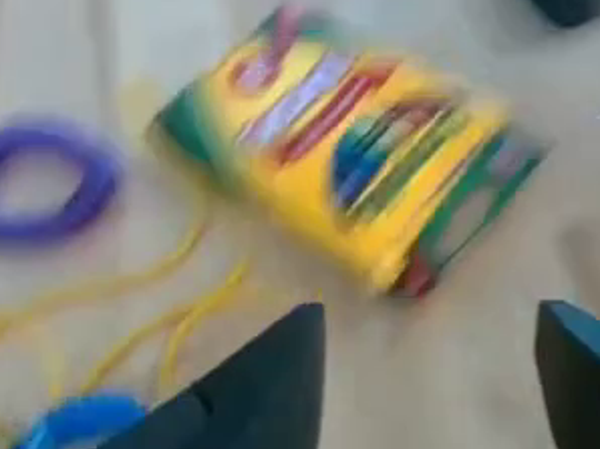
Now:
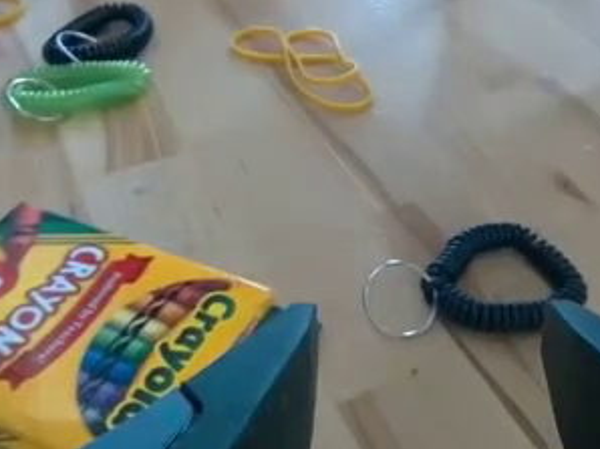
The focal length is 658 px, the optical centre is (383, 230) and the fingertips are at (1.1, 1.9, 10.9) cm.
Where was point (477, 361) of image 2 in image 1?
out of view
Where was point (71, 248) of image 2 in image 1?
[324, 52]
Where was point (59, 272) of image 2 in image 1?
[314, 73]
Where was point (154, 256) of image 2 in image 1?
[396, 66]
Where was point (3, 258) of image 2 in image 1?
[266, 56]
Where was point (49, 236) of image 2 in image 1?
[305, 39]
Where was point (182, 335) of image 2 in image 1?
[418, 143]
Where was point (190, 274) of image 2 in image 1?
[427, 88]
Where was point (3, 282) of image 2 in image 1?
[267, 78]
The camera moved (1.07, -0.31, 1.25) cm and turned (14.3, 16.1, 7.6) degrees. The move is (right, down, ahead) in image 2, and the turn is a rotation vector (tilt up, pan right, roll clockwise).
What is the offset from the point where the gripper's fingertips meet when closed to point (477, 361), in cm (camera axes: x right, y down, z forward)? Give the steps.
Same point in image 1: out of view, so can't triangulate
Estimated depth ≈ 20.4 cm
Right of the camera = (x − centre x) × depth ÷ focal length = (477 − 383) × 20.4 ÷ 658 = 2.9 cm
Down from the camera = (y − centre y) × depth ÷ focal length = (361 − 230) × 20.4 ÷ 658 = 4.1 cm
Offset = (right, down, depth) − fingertips = (2.9, 4.1, 20.4) − (1.1, 1.9, 10.9) = (1.8, 2.2, 9.5) cm
Between the fingers? no
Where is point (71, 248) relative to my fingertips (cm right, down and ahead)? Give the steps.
Same point in image 1: (324, 52)
Lens distortion: small
With the camera's turn undone = (324, 52) rotated by (-14.3, -16.1, -7.6) degrees = (119, 237)
Shift in x = 119 − 71 = 48 px
Pixels from centre = 119 − 383 = -264 px
Depth = (focal length × move right − pixels from centre × move ahead) ÷ shift = (658 × 1.07 − (-264) × 1.25) ÷ 48 = (704.06 − (-330)) ÷ 48 = 1034.06 ÷ 48 = 21.5 cm
Right of the camera = (x − centre x) × depth ÷ focal length = (71 − 383) × 21.5 ÷ 658 = -10.2 cm
Down from the camera = (y − centre y) × depth ÷ focal length = (248 − 230) × 21.5 ÷ 658 = 0.6 cm
Offset = (right, down, depth) − fingertips = (-10.2, 0.6, 21.5) − (1.1, 1.9, 10.9) = (-11.3, -1.3, 10.6) cm
Between the fingers? no
